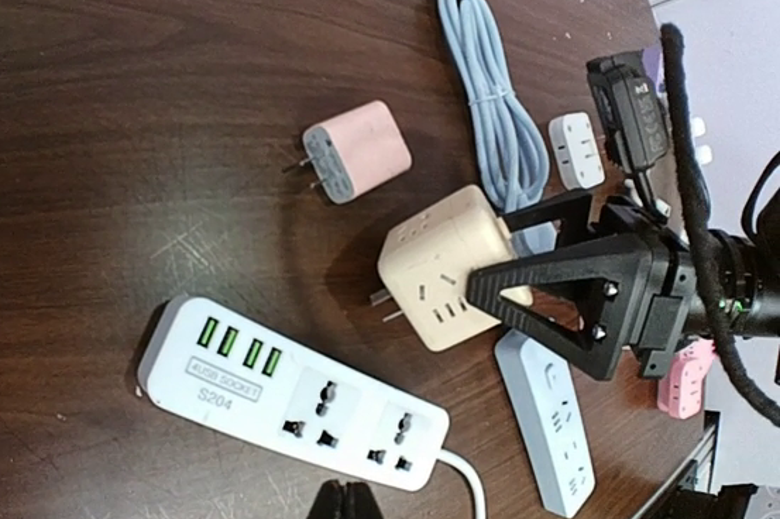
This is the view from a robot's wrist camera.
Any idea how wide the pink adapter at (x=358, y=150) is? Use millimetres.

I'd estimate 49 mm.

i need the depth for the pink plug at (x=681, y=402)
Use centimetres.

Roughly 40.7 cm.

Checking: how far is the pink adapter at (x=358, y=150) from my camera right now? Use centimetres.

23.4 cm.

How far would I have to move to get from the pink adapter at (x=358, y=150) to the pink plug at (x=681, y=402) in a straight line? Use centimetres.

My estimate is 45.2 cm.

